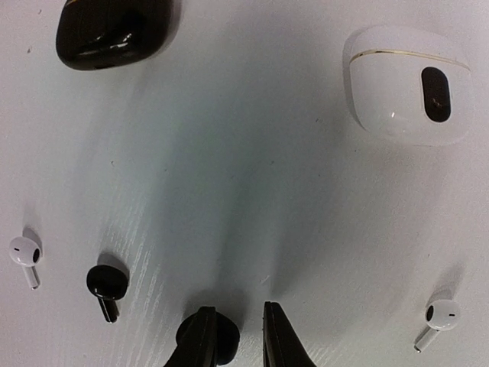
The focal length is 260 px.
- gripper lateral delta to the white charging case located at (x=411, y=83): Right 2.3 inches.
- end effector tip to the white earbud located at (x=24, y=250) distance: 4.3 inches.
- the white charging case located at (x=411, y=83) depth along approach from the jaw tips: 0.6 inches.
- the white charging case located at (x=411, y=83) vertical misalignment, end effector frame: Up 3.4 inches.
